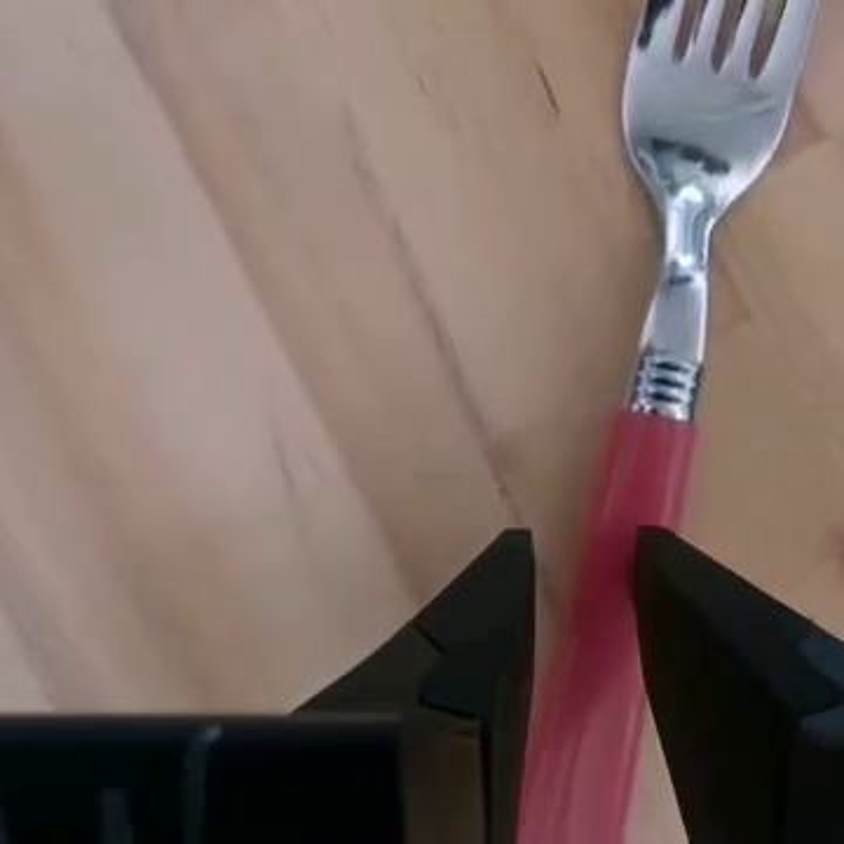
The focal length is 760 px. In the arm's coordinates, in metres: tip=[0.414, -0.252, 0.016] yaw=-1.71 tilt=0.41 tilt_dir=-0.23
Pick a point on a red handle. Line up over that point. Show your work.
Red handle: pixel (624, 479)
Where the gripper would land: (589, 552)
Offset right in the picture ~ 0.005 m
Offset up in the picture ~ 0.011 m
Picture right, in the arm's axes = (cos(yaw), sin(yaw)) = (cos(-1.71), sin(-1.71)) = (-0.139, -0.990)
Picture up, in the arm's axes = (-sin(yaw), cos(yaw)) = (0.990, -0.139)
Move = offset right * picture right + offset up * picture up = 0.005 * (-0.139, -0.990) + 0.011 * (0.990, -0.139) = (0.010, -0.006) m
Goal = tip + move = (0.414, -0.252) + (0.010, -0.006) = (0.424, -0.258) m
Length of the move = sqrt(0.010**2 + (-0.006)**2) = 0.012 m
Lined up already (within 0.02 m)? 0.012 < 0.02, so yes
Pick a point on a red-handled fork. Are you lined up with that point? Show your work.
Red-handled fork: pixel (671, 352)
Where the gripper would land: (589, 552)
Offset right in the picture ~ 0.012 m
Offset up in the picture ~ 0.030 m
Picture right, in the arm's axes = (cos(yaw), sin(yaw)) = (cos(-1.71), sin(-1.71)) = (-0.139, -0.990)
Picture up, in the arm's axes = (-sin(yaw), cos(yaw)) = (0.990, -0.139)
Move = offset right * picture right + offset up * picture up = 0.012 * (-0.139, -0.990) + 0.030 * (0.990, -0.139) = (0.028, -0.016) m
Goal = tip + move = (0.414, -0.252) + (0.028, -0.016) = (0.442, -0.268) m
Length of the move = sqrt(0.028**2 + (-0.016)**2) = 0.032 m
Lined up (within 0.02 m)? 0.032 >= 0.02, so no
